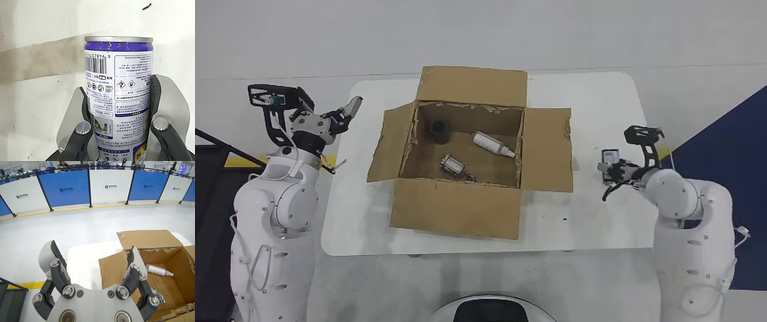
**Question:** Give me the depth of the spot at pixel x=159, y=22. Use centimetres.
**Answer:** 18.0 cm

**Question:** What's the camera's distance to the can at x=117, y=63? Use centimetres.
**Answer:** 9.3 cm

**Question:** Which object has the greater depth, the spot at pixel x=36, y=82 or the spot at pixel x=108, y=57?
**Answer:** the spot at pixel x=36, y=82

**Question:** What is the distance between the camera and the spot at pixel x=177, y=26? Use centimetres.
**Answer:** 17.1 cm

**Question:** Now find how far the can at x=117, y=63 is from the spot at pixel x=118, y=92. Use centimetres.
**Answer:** 1.8 cm

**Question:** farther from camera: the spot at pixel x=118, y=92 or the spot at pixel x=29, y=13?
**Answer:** the spot at pixel x=29, y=13

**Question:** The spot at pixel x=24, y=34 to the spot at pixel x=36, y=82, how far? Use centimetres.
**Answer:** 7.0 cm

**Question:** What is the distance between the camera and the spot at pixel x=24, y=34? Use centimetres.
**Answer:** 26.5 cm

